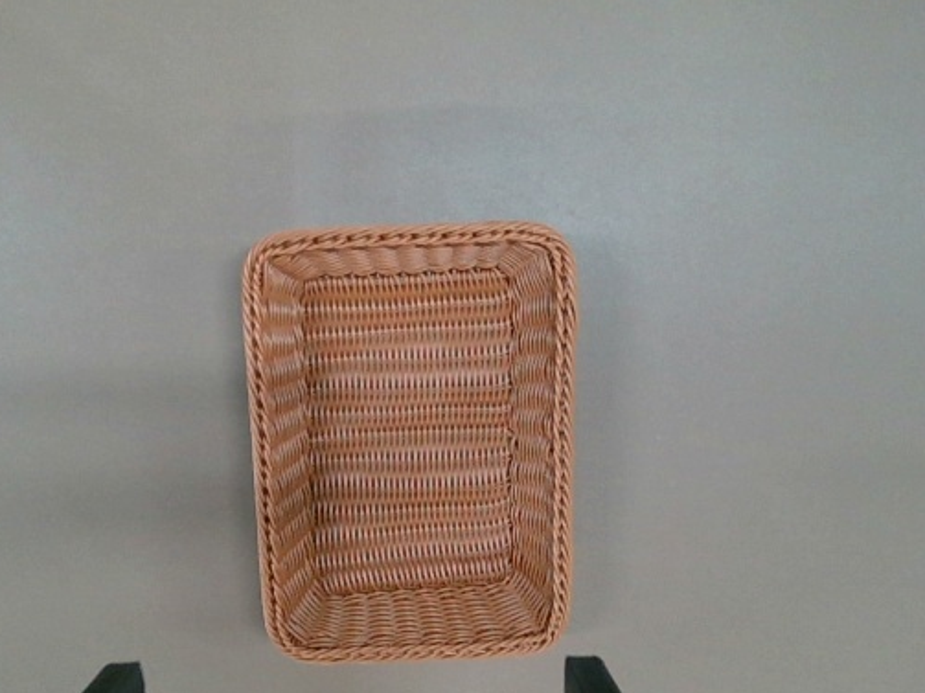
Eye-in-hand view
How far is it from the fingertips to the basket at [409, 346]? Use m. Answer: Around 0.441 meters.
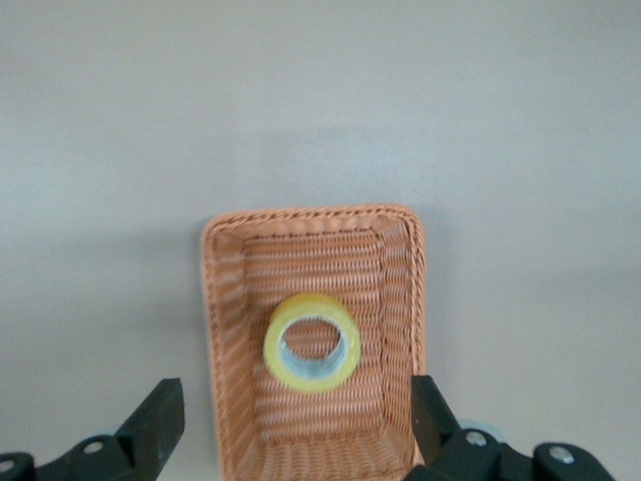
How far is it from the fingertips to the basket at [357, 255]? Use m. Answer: Around 0.332 meters.
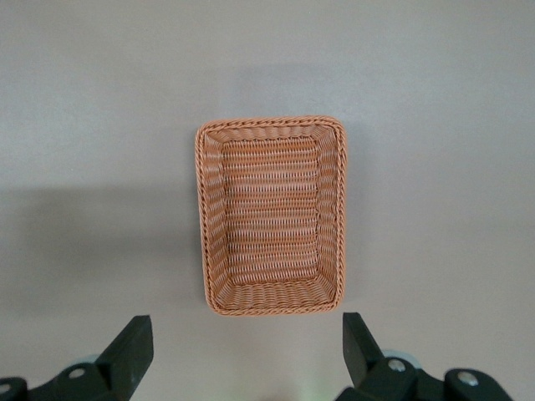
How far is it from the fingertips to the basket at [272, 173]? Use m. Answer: Around 0.441 meters.
